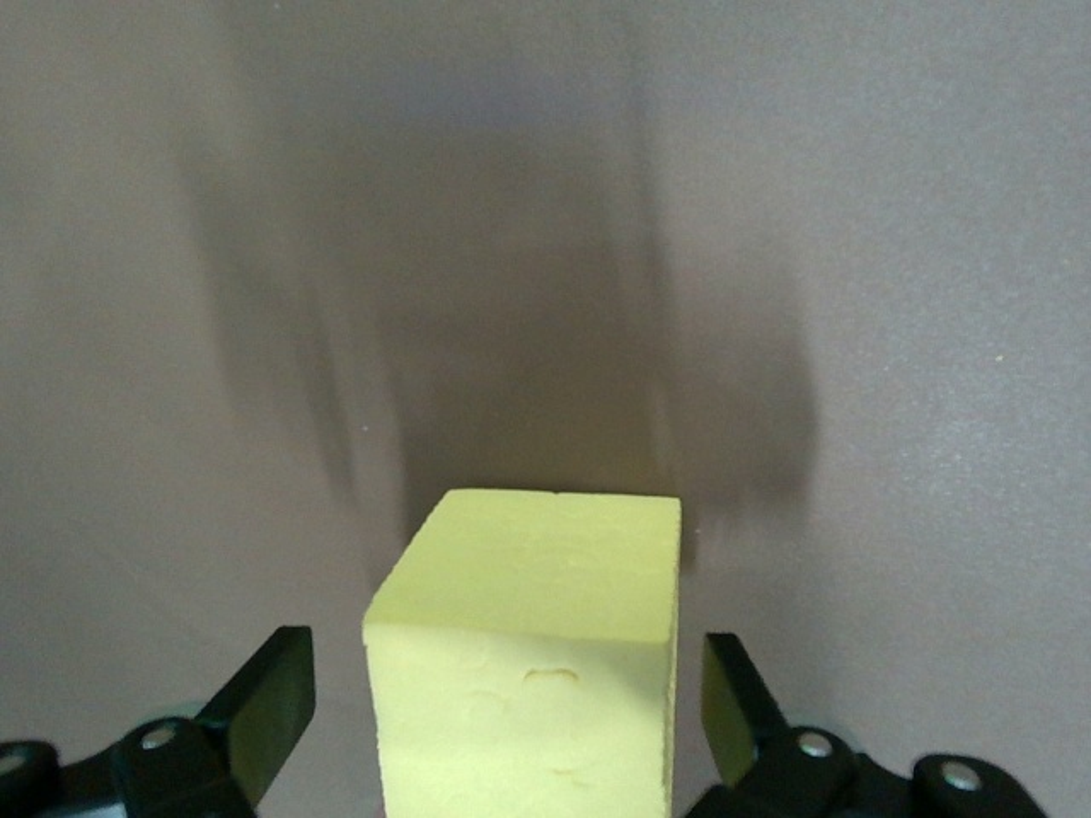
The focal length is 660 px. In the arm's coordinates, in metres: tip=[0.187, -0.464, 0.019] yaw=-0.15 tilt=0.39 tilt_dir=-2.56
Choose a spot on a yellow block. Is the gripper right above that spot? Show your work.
Yellow block: pixel (529, 680)
Where the gripper would land: (509, 665)
Gap right in the image ≈ 0.015 m
Gap up in the image ≈ 0.026 m (measured in the arm's xy plane; from this camera angle, the point appears below the landing spot)
Image right, in the arm's axes = (cos(yaw), sin(yaw)) = (cos(-0.15), sin(-0.15)) = (0.989, -0.149)
Image up, in the arm's axes = (-sin(yaw), cos(yaw)) = (0.149, 0.989)
Move = gap right × image right + gap up × image up = 0.015 × (0.989, -0.149) + 0.026 × (0.149, 0.989) = (0.019, 0.023) m
New position = tip + move = (0.187, -0.464) + (0.019, 0.023) = (0.206, -0.441) m
Distance to move = √(0.019² + 0.023²) = 0.030 m
Lined up (within 0.02 m)? 0.030 ≥ 0.02, so no
